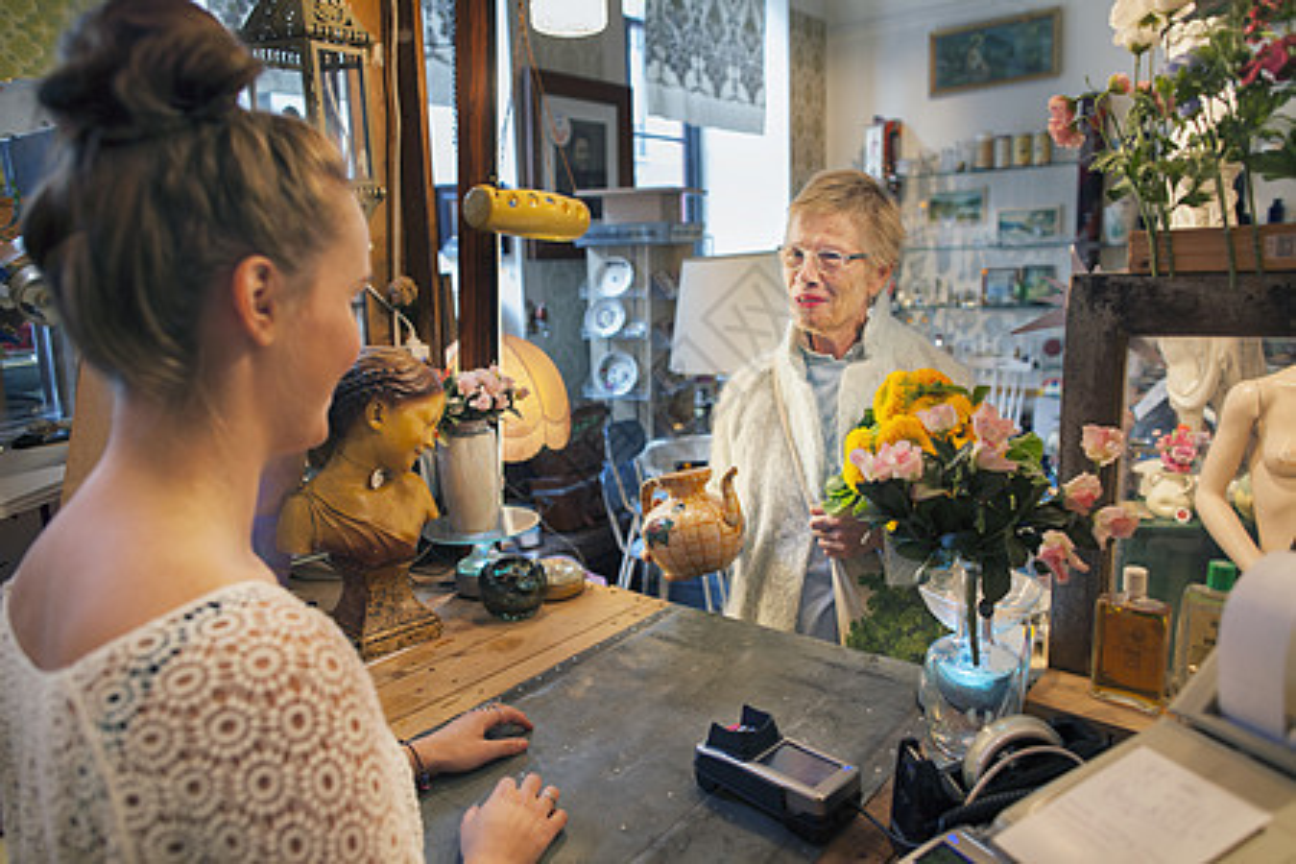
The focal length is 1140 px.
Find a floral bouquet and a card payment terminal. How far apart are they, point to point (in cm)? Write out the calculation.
Floral bouquet: pixel (972, 488), depth: about 117.4 cm
Card payment terminal: pixel (779, 776), depth: about 114.6 cm
Offset in the image plane: about 35.2 cm
Depth offset = 117.4 - 114.6 = 2.8 cm
Total distance = sqrt(offset in the image plane^2 + depth offset^2) = sqrt(35.2^2 + 2.8^2) = 35.3 cm
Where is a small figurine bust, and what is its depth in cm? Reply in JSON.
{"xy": [372, 496], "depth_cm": 149.3}
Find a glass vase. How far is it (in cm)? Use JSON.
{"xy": [972, 681], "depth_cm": 124.8}
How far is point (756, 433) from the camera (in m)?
2.02
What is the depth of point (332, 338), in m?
0.84
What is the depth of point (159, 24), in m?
0.77
